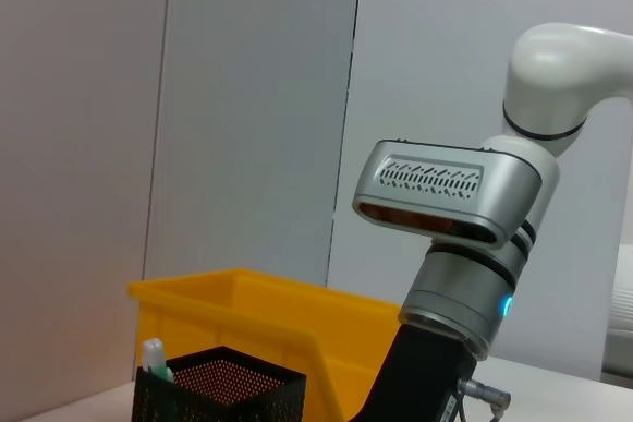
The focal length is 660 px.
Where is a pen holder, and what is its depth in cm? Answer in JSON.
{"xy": [217, 410], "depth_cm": 34.5}
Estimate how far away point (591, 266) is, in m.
0.88
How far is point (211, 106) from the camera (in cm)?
71.4
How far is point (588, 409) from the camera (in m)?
0.72
